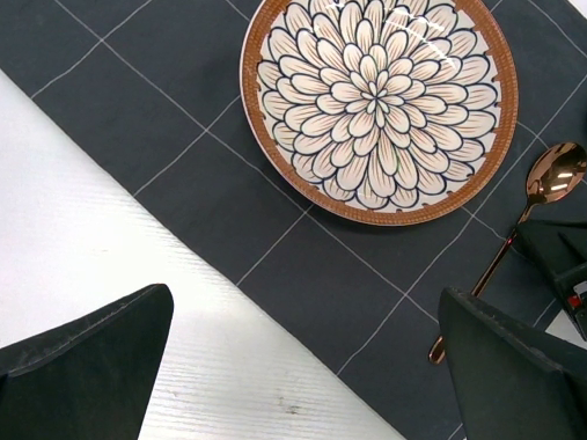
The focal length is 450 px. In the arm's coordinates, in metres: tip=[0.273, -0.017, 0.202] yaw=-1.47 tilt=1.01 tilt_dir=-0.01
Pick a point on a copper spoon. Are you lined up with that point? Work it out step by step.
Copper spoon: pixel (559, 169)
Spot straight below the gripper: (271, 296)
Gap right in the picture ≈ 0.224 m
Gap up in the picture ≈ 0.102 m
Picture right, in the arm's axes = (cos(yaw), sin(yaw)) = (cos(-1.47), sin(-1.47)) = (0.101, -0.995)
Picture up, in the arm's axes = (-sin(yaw), cos(yaw)) = (0.995, 0.101)
Move = gap right * picture right + gap up * picture up = 0.224 * (0.101, -0.995) + 0.102 * (0.995, 0.101) = (0.124, -0.213) m
Goal = tip + move = (0.273, -0.017) + (0.124, -0.213) = (0.397, -0.230) m
Length of the move = sqrt(0.124^2 + (-0.213)^2) = 0.246 m
Lined up (within 0.02 m)? 0.246 >= 0.02, so no
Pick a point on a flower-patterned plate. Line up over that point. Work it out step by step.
Flower-patterned plate: pixel (379, 80)
Spot straight below the gripper: (271, 296)
Gap right in the picture ≈ 0.079 m
Gap up in the picture ≈ 0.167 m
Picture right, in the arm's axes = (cos(yaw), sin(yaw)) = (cos(-1.47), sin(-1.47)) = (0.101, -0.995)
Picture up, in the arm's axes = (-sin(yaw), cos(yaw)) = (0.995, 0.101)
Move = gap right * picture right + gap up * picture up = 0.079 * (0.101, -0.995) + 0.167 * (0.995, 0.101) = (0.174, -0.062) m
Goal = tip + move = (0.273, -0.017) + (0.174, -0.062) = (0.447, -0.079) m
Length of the move = sqrt(0.174^2 + (-0.062)^2) = 0.185 m
Lined up before the move (within 0.02 m)? 0.185 >= 0.02, so no
